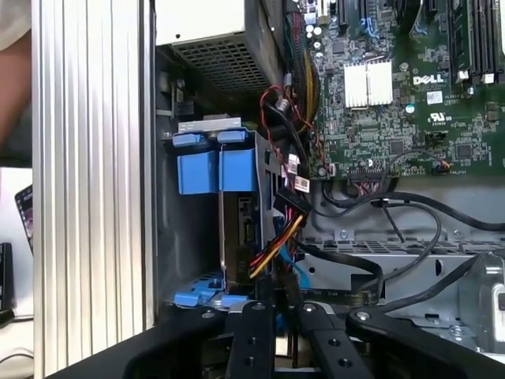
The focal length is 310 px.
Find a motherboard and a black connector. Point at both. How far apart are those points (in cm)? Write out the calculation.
Motherboard: pixel (411, 69), depth ≈ 30.5 cm
Black connector: pixel (286, 197), depth ≈ 18.7 cm
Difference in the image plane ≈ 18.5 cm
Depth difference = 30.5 − 18.7 = 11.8 cm
Total distance = √(difference in the image plane² + depth difference²) = √(18.5² + 11.8²) = 21.9 cm
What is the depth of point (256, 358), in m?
0.07
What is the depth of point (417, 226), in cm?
30.9
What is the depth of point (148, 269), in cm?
19.9
